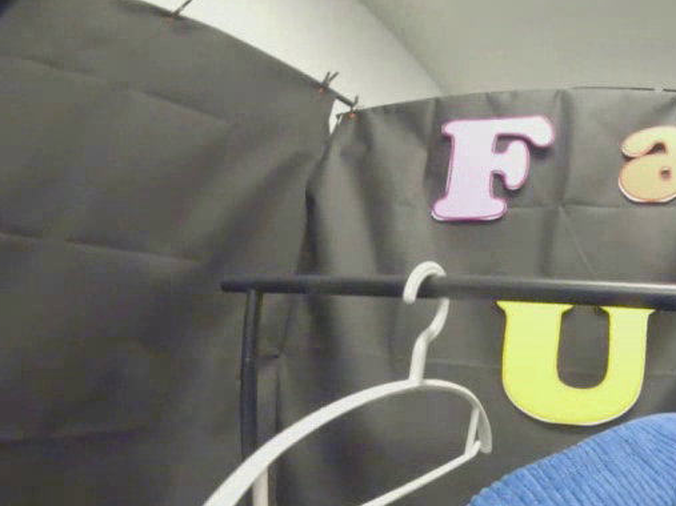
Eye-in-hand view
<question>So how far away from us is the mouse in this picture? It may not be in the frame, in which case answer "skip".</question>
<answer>skip</answer>
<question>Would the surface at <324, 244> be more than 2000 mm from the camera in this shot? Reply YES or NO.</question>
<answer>NO.</answer>
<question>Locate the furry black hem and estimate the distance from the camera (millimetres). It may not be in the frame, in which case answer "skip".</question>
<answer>skip</answer>
